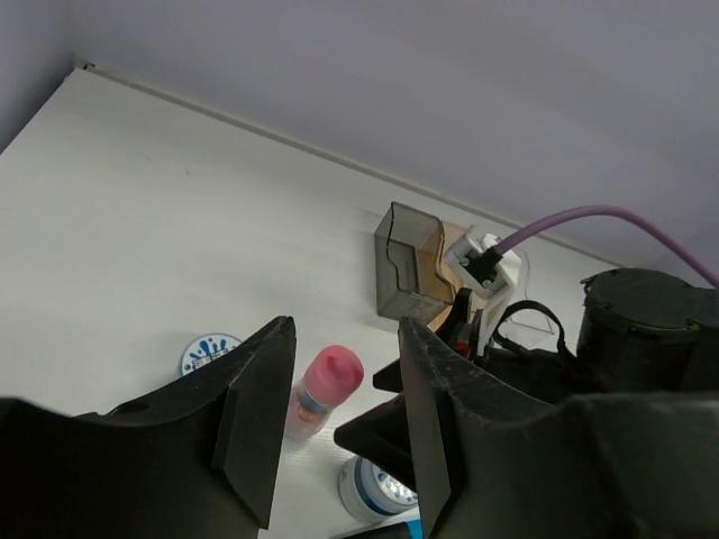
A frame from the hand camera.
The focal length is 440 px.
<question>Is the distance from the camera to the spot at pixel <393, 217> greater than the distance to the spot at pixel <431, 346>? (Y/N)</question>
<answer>Y.</answer>
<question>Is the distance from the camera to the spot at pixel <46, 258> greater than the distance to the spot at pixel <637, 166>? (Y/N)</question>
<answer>N.</answer>
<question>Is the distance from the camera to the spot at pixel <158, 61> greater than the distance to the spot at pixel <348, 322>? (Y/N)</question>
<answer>Y.</answer>
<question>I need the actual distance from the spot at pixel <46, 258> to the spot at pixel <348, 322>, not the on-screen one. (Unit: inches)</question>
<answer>Around 12.7 inches.</answer>
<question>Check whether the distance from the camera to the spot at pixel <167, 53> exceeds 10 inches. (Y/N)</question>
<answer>Y.</answer>
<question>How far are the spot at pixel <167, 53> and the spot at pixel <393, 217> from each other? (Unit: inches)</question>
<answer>Around 16.0 inches.</answer>
